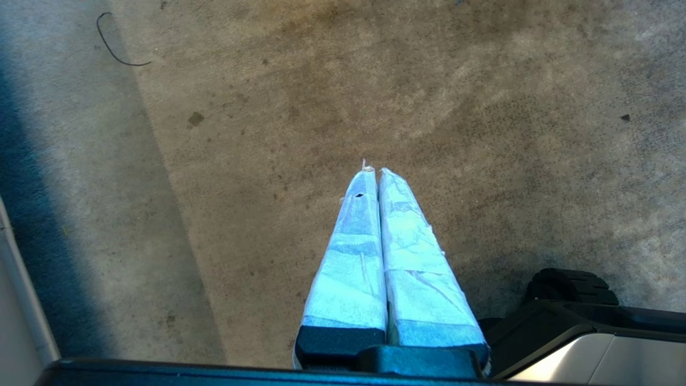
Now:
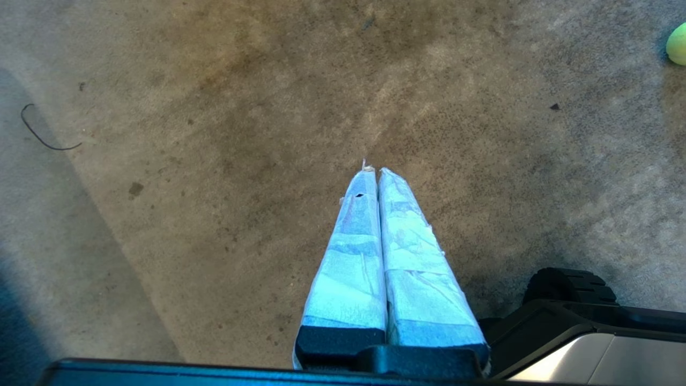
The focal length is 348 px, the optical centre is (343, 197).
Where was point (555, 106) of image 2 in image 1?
[626, 117]
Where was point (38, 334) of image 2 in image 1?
[67, 247]
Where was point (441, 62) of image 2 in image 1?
[524, 52]
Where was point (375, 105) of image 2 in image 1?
[452, 82]
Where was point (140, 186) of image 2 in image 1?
[201, 117]
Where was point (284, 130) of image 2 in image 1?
[357, 88]
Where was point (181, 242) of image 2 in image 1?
[230, 181]
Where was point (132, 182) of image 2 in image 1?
[193, 111]
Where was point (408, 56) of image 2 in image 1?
[493, 39]
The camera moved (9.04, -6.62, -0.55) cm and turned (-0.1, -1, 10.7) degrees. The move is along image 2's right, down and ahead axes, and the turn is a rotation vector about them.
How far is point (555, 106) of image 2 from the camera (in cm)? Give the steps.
Match in image 1: (626, 117)
Lens distortion: small
Without the rotation = (626, 117) rotated by (0.1, 1, -10.7) degrees = (616, 63)
Disparity in x = 616 - 555 = 61 px
Pixels from centre = 616 - 343 = 273 px
Depth = (focal length · move right - pixels from centre · move ahead) / disparity = (348 · 9.04 - 273 · (-0.55)) / 61 = (3145.92 - (-150.15)) / 61 = 3296.07 / 61 = 54.0 cm
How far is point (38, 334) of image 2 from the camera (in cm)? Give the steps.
Match in image 1: (67, 247)
Lens distortion: small
Without the rotation = (67, 247) rotated by (0.1, 1, -10.7) degrees = (91, 295)
Disparity in x = 91 - 38 = 53 px
Pixels from centre = 91 - 343 = -252 px
Depth = (focal length · move right - pixels from centre · move ahead) / disparity = (348 · 9.04 - (-252) · (-0.55)) / 53 = (3145.92 - 138.6) / 53 = 3007.32 / 53 = 56.7 cm
